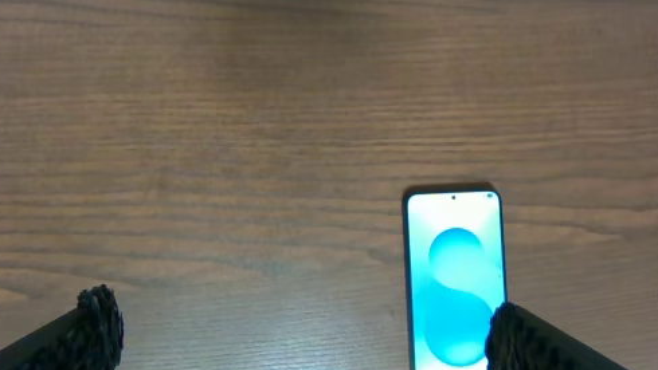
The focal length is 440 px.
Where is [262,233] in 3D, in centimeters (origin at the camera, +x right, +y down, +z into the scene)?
(-4.9, 3.6, 31.7)

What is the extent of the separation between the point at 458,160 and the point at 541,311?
0.443ft

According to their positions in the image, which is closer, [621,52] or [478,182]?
[478,182]

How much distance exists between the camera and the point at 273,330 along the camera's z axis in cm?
31.5

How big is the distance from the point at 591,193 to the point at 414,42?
188 mm

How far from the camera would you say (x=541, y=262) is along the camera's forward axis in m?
0.351

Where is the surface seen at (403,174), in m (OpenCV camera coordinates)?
(0.056, -0.008, 0.336)

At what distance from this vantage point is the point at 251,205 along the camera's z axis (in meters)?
0.316

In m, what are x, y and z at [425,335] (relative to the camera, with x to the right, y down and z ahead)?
(0.069, 0.110, 0.324)

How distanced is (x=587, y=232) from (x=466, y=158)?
0.381 feet

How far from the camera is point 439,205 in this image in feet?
1.082

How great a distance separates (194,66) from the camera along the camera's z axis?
0.313 m

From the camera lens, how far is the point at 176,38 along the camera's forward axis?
31.2 centimetres

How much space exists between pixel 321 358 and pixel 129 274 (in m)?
0.150

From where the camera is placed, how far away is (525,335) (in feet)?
0.280

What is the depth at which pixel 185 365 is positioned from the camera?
304 millimetres

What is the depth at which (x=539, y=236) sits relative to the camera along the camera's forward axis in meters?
0.352

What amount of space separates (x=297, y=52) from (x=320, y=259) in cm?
15.5

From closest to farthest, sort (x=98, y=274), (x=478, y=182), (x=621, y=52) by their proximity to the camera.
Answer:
(x=98, y=274)
(x=478, y=182)
(x=621, y=52)

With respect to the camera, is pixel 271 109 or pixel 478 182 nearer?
pixel 271 109

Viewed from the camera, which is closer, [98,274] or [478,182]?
[98,274]

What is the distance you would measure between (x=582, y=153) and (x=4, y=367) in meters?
0.395

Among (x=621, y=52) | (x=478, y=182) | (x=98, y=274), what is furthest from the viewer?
(x=621, y=52)
